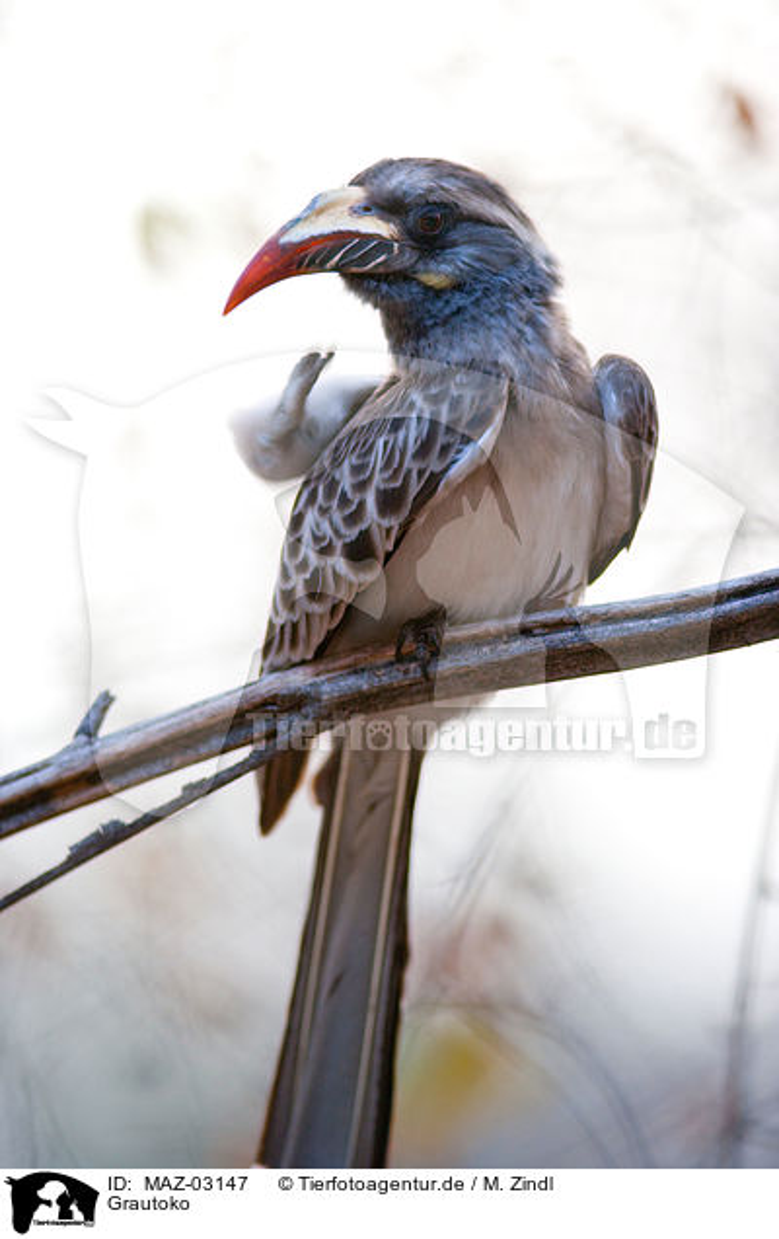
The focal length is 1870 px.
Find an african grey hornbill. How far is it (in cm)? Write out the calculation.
Pixel: (406, 550)
Edge pixels: (320, 1165), (476, 176)
Span in pixels = √((476 − 320)² + (1165 − 176)²) = 1001 px
Real span ≈ 36.0 cm
Depth = focal length × real span ÷ span in pixels = 1870 × 36.0 ÷ 1001 = 67.3 cm
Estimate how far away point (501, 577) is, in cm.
66.9
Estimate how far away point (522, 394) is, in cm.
66.6
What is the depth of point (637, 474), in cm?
68.6
